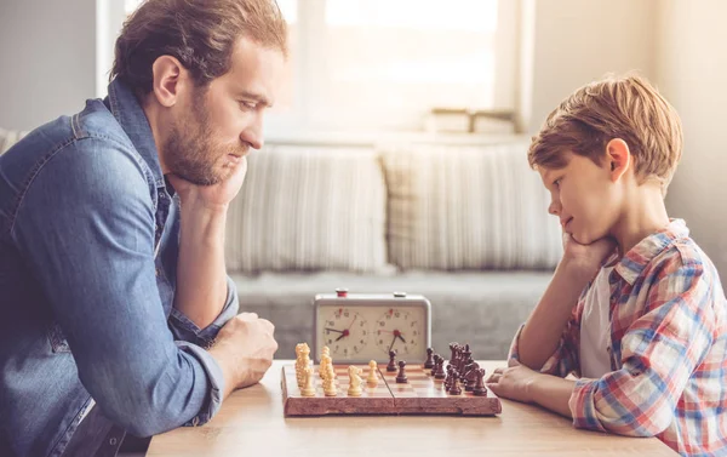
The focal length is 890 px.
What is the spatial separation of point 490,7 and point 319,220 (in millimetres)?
1578

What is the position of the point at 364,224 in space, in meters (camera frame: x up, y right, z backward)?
(0.02, 0.00, -3.91)

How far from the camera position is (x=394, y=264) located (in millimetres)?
3988

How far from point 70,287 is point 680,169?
11.2 ft

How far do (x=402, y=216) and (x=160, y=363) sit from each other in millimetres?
2689

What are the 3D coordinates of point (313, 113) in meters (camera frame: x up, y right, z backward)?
(0.60, -0.26, -4.61)

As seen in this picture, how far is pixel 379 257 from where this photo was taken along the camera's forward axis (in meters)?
3.91

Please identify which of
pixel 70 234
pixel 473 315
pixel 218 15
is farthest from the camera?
pixel 473 315

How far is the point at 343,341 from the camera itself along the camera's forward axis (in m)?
1.86

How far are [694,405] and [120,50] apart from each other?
1.24 m

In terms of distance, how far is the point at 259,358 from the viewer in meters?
1.65

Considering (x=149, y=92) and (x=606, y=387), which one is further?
(x=149, y=92)

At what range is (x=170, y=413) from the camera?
4.38ft

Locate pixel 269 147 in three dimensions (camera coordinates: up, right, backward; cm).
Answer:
(38, -44, -412)

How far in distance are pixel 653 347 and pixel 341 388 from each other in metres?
0.51

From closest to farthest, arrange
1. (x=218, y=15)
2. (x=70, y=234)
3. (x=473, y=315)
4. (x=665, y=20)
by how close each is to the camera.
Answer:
(x=70, y=234) → (x=218, y=15) → (x=473, y=315) → (x=665, y=20)

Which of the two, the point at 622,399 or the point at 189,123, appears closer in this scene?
the point at 622,399

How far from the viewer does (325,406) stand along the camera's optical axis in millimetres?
1428

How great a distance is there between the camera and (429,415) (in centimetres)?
144

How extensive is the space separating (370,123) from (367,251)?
0.97 m

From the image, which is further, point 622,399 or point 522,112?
point 522,112

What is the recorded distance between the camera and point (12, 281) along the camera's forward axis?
4.86 feet

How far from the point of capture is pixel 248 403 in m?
1.53
